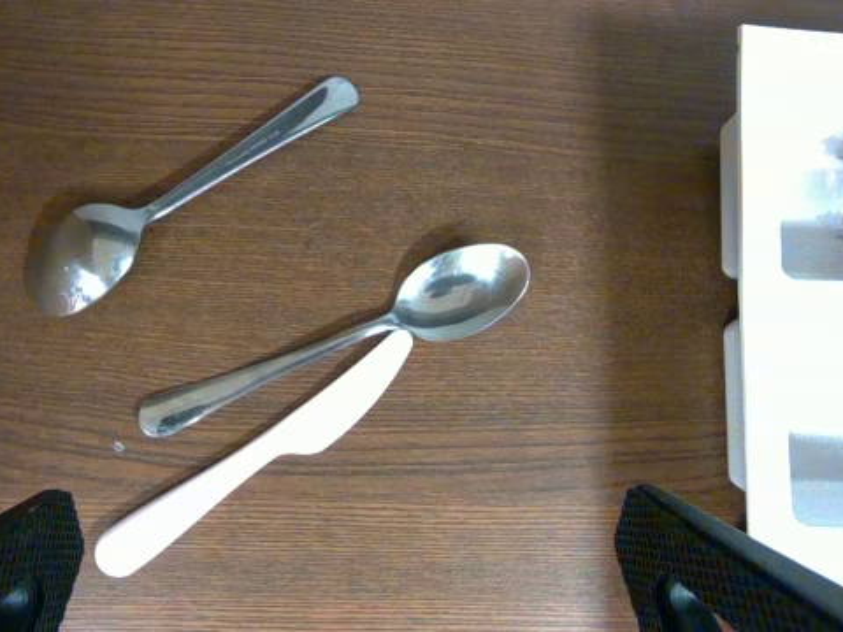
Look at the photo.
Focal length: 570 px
Q: Keeping the metal handle at (329, 99) where it is, which way must the metal spoon at (466, 287) be moved to reach it, right or left?
A) left
B) right
A: A)
Q: Is the gap between the gripper fingertips and the white knife at (134, 541) at most 30 cm, measured in a straight line?
A) Yes
B) No
A: A)
Q: To reach the metal handle at (329, 99), which vertical direction in the picture must the white knife at (134, 541) travel?
A) down
B) up
A: B)
Q: Would 30 cm of travel straight ahead put the fingertips further forward than the metal spoon at (466, 287)?
A) Yes
B) No
A: A)
